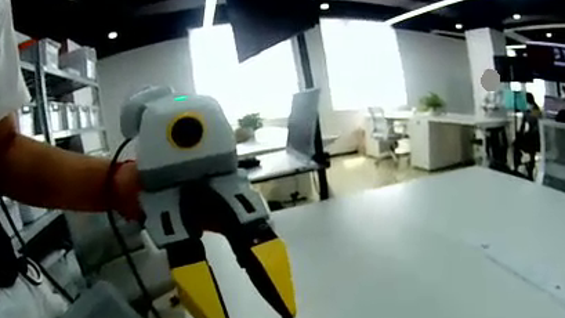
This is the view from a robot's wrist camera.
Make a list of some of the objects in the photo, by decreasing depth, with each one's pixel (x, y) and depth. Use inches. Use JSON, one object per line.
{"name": "gray mesh chair", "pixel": [384, 132], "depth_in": 163.8}
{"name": "green potted plant", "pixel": [433, 103], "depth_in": 146.4}
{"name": "white desk", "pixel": [438, 141], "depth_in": 134.6}
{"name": "green potted plant", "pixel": [249, 123], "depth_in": 133.0}
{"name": "white desk", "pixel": [267, 140], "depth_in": 122.2}
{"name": "metal storage shelf", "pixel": [46, 85], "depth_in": 78.3}
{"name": "computer monitor", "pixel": [303, 120], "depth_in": 40.5}

